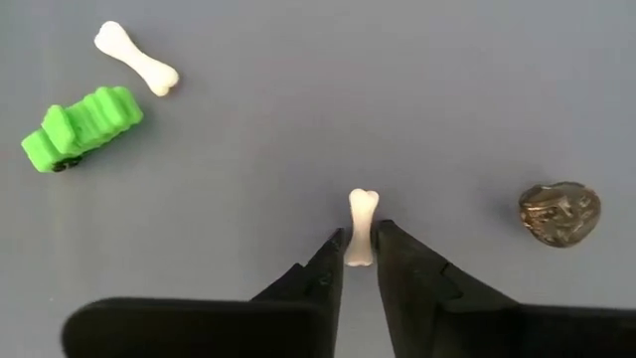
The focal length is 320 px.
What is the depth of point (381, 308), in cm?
11.1
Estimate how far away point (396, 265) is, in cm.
7.9
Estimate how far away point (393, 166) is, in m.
0.106
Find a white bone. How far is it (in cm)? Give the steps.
Pixel: (113, 43)
Edges: (99, 29), (170, 86)
Size in the image = sqrt((170 - 99)^2 + (86 - 29)^2) = 91 px
Real size: about 2.5 cm
Distance = focal length * real size / size in the image = 320 * 2.5 / 91 = 8.8 cm
